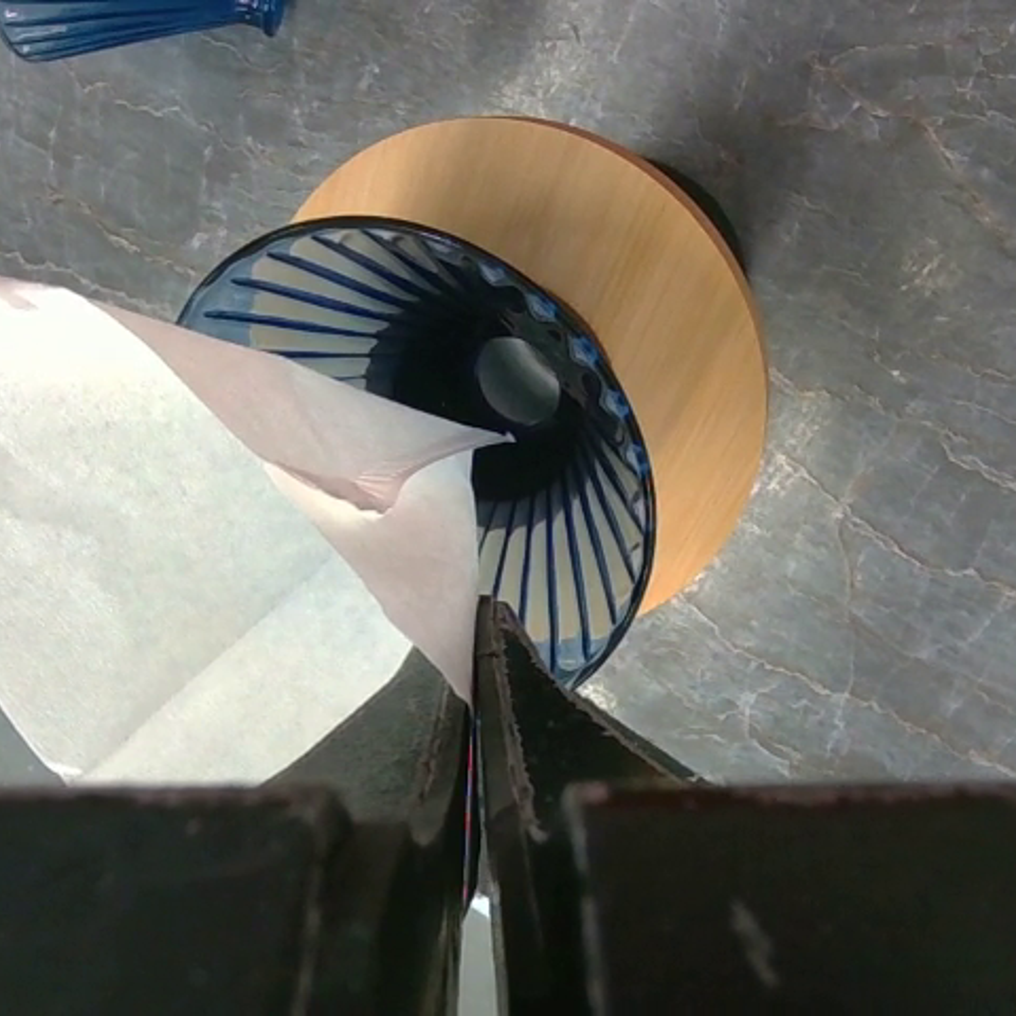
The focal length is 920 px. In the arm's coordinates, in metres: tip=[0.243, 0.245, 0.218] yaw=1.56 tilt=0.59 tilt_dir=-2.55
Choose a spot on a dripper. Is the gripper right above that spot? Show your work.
Dripper: at (583, 509)
Going straight down, the gripper lands at: (567, 494)
Gap right in the image ≈ 0.005 m
Gap up in the image ≈ -0.001 m
Image right, in the arm's axes = (cos(yaw), sin(yaw)) = (cos(1.56), sin(1.56)) = (0.011, 1.000)
Image up, in the arm's axes = (-sin(yaw), cos(yaw)) = (-1.000, 0.011)
Move = gap right × image right + gap up × image up = 0.005 × (0.011, 1.000) + (-0.001) × (-1.000, 0.011) = (0.001, 0.005) m
New position = tip + move = (0.243, 0.245) + (0.001, 0.005) = (0.244, 0.250) m
Length of the move = √(0.001² + 0.005²) = 0.005 m
Lined up (within 0.02 m)? 0.005 < 0.02, so yes
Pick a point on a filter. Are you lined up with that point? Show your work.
Filter: at (164, 530)
Going straight down, the gripper lands at: (567, 494)
Gap right in the image ≈ -0.048 m
Gap up in the image ≈ 0.014 m (measured parallel to the ground, though from here the point appears below the landing spot)
Image right, in the arm's axes = (cos(yaw), sin(yaw)) = (cos(1.56), sin(1.56)) = (0.011, 1.000)
Image up, in the arm's axes = (-sin(yaw), cos(yaw)) = (-1.000, 0.011)
Move = gap right × image right + gap up × image up = -0.048 × (0.011, 1.000) + 0.014 × (-1.000, 0.011) = (-0.015, -0.048) m
New position = tip + move = (0.243, 0.245) + (-0.015, -0.048) = (0.228, 0.197) m
Length of the move = √((-0.015)² + (-0.048)²) = 0.050 m
Lined up (within 0.02 m)? 0.050 ≥ 0.02, so no
